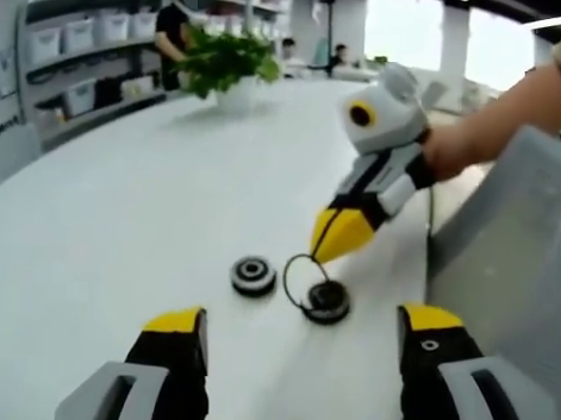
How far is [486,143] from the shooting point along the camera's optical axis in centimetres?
20.3

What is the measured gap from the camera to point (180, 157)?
508 millimetres

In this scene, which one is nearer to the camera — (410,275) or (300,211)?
(410,275)

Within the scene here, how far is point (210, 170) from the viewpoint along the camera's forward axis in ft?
1.474

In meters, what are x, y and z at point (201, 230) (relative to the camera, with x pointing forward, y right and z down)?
(0.312, -0.100, 0.027)

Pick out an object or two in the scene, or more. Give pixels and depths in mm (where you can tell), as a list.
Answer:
- thin black rubber ring [297,271]
- grey mesh chair [550,292]
- green plant [224,61]: 659 mm

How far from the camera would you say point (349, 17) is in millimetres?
3786

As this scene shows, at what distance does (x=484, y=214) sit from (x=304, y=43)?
5.115 m

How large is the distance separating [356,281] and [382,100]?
0.174 m

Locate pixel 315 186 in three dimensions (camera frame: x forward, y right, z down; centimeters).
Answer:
(39.3, 5.4, -3.7)

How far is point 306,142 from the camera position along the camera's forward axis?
55.7 centimetres

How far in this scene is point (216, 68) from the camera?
67.8 centimetres

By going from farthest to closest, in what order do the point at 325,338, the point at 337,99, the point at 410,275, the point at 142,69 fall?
1. the point at 142,69
2. the point at 337,99
3. the point at 410,275
4. the point at 325,338

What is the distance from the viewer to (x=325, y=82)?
1482 millimetres

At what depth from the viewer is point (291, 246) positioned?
11.24 inches

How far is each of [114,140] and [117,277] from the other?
0.616m

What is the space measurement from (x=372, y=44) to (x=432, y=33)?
1.272 meters

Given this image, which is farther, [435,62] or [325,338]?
[435,62]
